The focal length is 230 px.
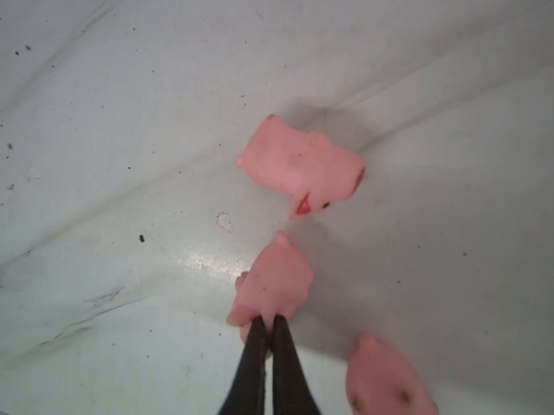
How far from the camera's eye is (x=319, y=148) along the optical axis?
78 millimetres

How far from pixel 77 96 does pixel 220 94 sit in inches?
3.63

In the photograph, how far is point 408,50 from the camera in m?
0.094

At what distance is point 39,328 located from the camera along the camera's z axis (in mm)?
157

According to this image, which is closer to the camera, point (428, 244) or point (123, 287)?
point (428, 244)

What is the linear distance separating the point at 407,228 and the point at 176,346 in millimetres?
135

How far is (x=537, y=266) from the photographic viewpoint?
0.310 feet

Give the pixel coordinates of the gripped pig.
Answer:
(275, 283)

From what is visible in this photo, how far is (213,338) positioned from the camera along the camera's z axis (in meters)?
0.128

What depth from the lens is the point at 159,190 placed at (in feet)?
0.406

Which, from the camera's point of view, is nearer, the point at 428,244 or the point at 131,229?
the point at 428,244

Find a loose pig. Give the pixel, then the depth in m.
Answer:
[302, 169], 0.079 m

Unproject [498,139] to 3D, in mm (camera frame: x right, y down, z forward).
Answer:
(85, -24, 92)

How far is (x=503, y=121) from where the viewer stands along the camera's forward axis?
0.297 ft

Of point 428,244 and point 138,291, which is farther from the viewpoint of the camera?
point 138,291

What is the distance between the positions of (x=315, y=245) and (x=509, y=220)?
0.246 ft

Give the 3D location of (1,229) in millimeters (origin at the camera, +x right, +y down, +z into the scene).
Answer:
(-194, 14, 155)

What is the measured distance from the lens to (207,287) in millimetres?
125

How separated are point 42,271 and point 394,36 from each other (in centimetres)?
23.8

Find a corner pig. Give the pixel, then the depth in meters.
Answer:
(389,381), 0.092 meters
